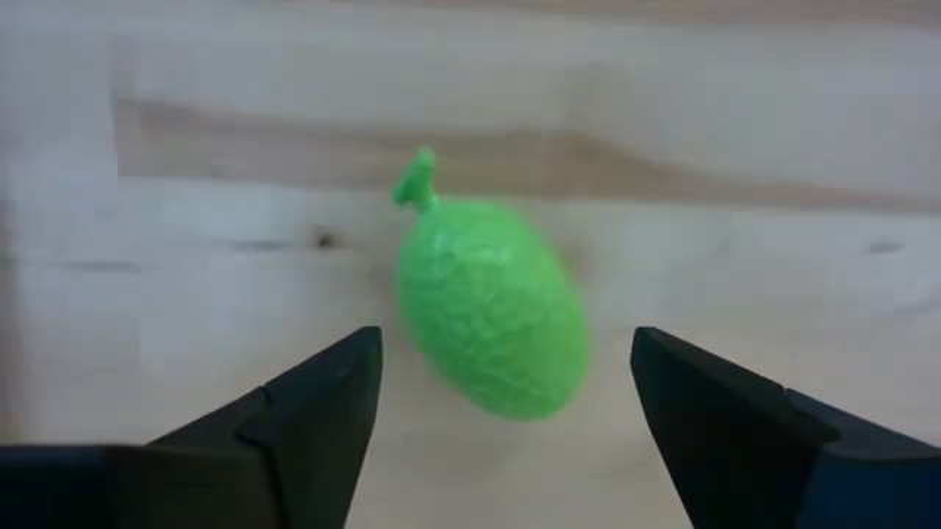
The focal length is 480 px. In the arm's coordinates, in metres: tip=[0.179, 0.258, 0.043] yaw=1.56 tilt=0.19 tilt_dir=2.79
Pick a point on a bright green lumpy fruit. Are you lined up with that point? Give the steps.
Bright green lumpy fruit: at (493, 306)
Going straight down, the gripper lands at: (506, 326)
Offset right in the picture ≈ -0.003 m
Offset up in the picture ≈ 0.006 m
Picture right, in the arm's axes = (cos(yaw), sin(yaw)) = (cos(1.56), sin(1.56)) = (0.011, 1.000)
Picture up, in the arm's axes = (-sin(yaw), cos(yaw)) = (-1.000, 0.011)
Move = offset right × picture right + offset up × picture up = -0.003 × (0.011, 1.000) + 0.006 × (-1.000, 0.011) = (-0.006, -0.003) m
Goal = tip + move = (0.179, 0.258) + (-0.006, -0.003) = (0.173, 0.255) m
Distance to move = √((-0.006)² + (-0.003)²) = 0.007 m
Lined up (within 0.02 m)? 0.007 < 0.02, so yes
